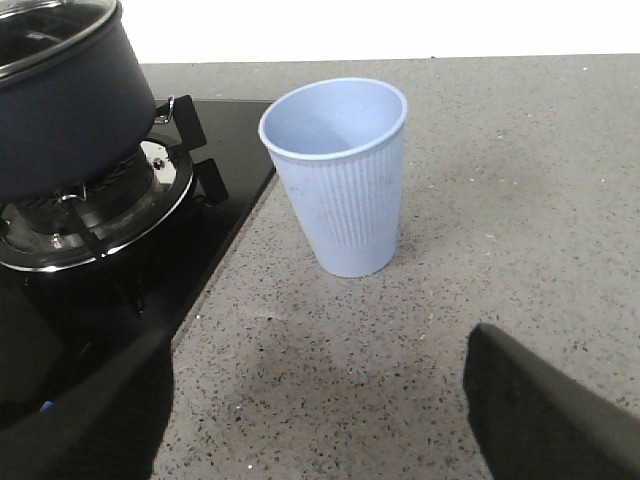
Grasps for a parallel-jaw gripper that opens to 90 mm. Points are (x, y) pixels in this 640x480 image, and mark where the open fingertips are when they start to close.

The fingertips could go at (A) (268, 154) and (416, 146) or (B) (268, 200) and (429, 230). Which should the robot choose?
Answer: A

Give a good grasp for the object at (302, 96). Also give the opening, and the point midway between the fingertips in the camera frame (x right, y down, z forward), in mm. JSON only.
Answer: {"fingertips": [[263, 171], [415, 146]], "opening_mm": 90, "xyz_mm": [9, -41, 287]}

